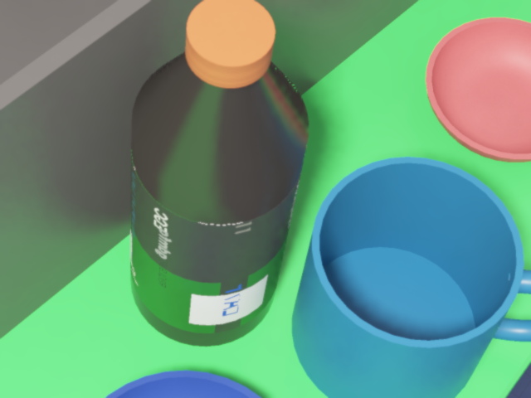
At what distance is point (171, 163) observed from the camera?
0.515 metres

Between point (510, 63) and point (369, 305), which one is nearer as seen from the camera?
point (369, 305)

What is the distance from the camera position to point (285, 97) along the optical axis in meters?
0.517

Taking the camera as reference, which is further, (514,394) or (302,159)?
(514,394)

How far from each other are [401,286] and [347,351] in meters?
0.081

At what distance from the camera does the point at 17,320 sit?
2.060 ft

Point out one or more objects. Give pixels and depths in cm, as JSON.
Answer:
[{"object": "bottle", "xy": [214, 177], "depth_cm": 51.2}]

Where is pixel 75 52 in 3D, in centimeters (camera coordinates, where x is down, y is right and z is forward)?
(-5.2, -6.7, 50.1)

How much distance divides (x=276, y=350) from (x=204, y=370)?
0.034m

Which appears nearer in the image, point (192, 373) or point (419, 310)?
point (192, 373)

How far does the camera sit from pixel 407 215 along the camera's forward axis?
0.635 m

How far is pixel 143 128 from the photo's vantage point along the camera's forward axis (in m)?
0.522

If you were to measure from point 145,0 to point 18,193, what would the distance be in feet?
0.297

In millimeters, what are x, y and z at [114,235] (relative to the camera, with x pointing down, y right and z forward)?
(17, -69, 645)

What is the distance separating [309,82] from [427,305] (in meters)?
0.129

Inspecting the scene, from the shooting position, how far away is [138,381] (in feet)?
1.957

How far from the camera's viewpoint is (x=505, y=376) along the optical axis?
64.0 centimetres

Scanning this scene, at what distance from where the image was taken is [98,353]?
2.064ft
